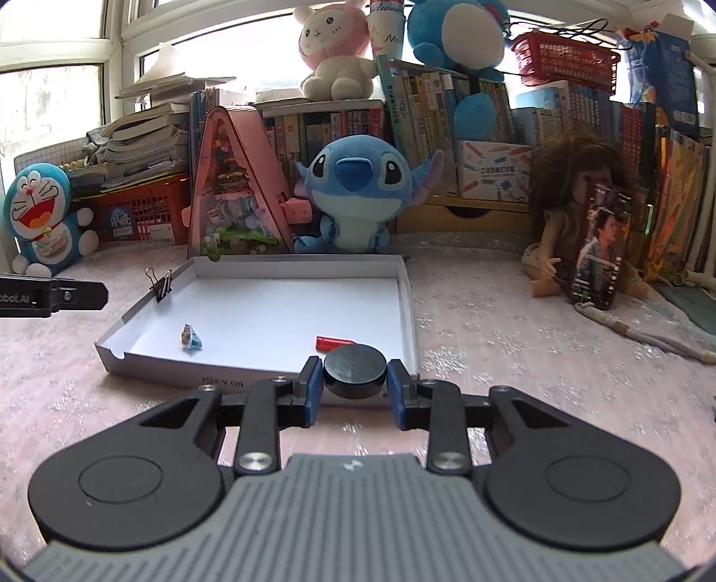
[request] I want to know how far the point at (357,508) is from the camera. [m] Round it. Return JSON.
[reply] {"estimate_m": 0.04}
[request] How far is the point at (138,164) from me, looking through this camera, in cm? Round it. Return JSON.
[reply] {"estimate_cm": 51}
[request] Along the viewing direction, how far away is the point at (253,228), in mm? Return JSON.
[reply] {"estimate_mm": 476}
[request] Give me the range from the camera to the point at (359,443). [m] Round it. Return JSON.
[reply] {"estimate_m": 0.22}
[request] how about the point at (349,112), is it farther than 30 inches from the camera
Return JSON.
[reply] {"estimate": false}
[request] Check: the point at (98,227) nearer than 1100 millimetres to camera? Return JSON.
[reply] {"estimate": true}
